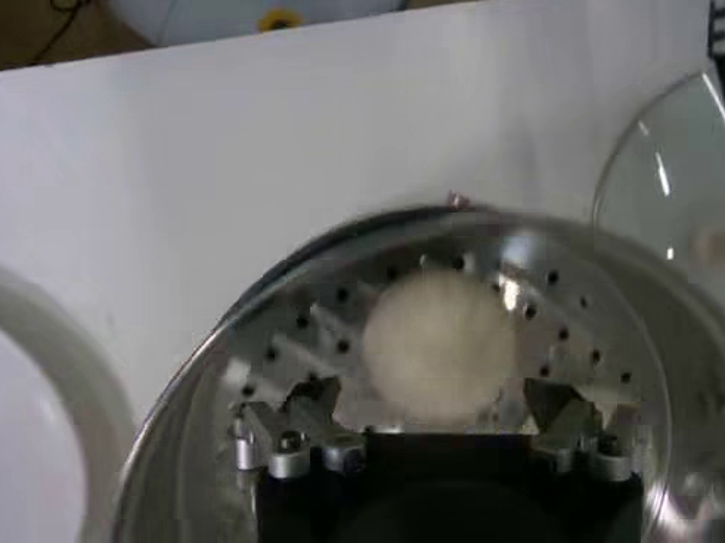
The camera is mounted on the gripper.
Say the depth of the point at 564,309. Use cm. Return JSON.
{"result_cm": 26.0}
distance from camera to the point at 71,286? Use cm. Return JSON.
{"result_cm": 38.2}
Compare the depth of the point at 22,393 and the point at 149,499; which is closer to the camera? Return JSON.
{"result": "point at 149,499"}
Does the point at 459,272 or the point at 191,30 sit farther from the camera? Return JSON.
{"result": "point at 191,30"}
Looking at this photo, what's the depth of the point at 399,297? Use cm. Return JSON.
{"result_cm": 24.6}
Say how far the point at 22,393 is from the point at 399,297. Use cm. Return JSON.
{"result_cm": 30.5}
